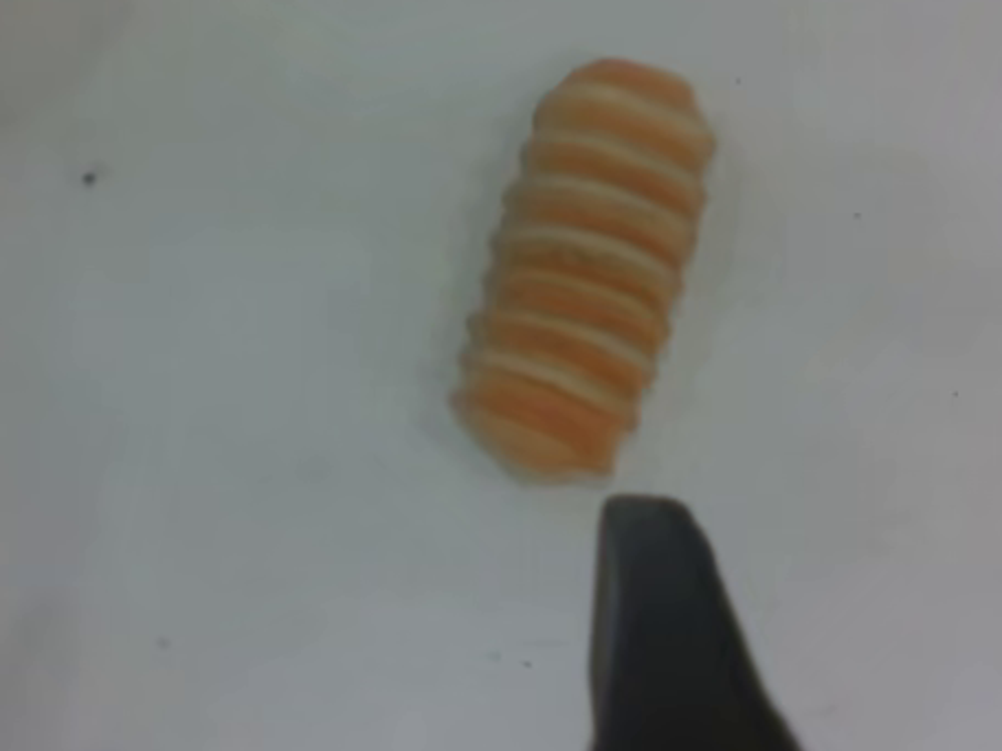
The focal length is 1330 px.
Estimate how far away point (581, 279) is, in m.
0.420
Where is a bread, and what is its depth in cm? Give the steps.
Position in the image: (592, 247)
Opposite edges: (526, 473), (645, 67)
Span in pixels = sqrt((645 - 526)**2 + (473 - 67)**2) = 423 px
True span ~ 14.6 cm
Distance from the camera = focal length * true span / span in pixels = 1330 * 14.6 / 423 = 45.9 cm
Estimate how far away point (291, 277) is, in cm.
47.8
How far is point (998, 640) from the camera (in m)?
0.404
